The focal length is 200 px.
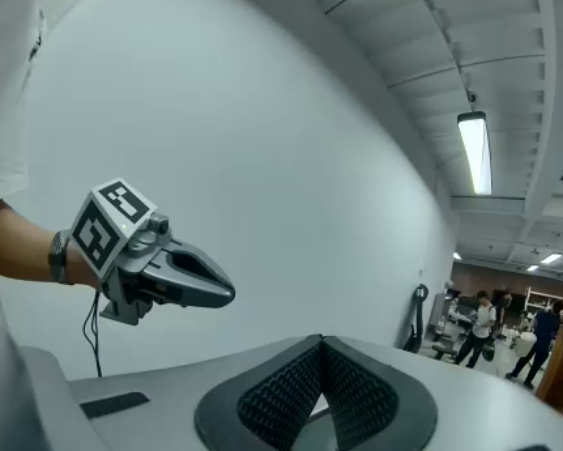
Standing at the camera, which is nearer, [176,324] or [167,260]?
[167,260]

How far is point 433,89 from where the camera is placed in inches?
40.19

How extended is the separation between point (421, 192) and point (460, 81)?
1038 mm

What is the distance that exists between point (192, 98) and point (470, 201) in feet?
11.132

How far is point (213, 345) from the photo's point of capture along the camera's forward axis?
69.9cm

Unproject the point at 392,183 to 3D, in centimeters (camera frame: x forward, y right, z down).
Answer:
(127.7, 79.5, -31.9)

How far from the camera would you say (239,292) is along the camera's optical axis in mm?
750

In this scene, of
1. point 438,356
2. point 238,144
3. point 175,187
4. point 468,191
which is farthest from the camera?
point 468,191

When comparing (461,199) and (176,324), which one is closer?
(176,324)

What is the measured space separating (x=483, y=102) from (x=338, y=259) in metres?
1.599

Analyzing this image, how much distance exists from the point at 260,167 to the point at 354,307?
1.012 m

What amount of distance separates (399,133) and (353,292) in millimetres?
1250

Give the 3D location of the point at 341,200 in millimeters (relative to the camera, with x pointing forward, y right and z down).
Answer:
(1010, 315, -135)

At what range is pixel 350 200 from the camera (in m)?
1.049

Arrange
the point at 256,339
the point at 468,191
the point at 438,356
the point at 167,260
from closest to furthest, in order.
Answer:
the point at 167,260 → the point at 256,339 → the point at 438,356 → the point at 468,191

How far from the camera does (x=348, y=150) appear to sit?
1.008m

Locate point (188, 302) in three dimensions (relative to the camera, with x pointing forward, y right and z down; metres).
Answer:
(0.207, -0.105, 0.083)

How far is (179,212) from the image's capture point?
2.063ft

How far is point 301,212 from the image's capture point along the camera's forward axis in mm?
879

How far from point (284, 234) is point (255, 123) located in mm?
459

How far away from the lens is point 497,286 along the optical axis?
11.730 feet

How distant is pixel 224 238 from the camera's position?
711 millimetres

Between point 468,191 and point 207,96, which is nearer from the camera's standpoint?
point 207,96
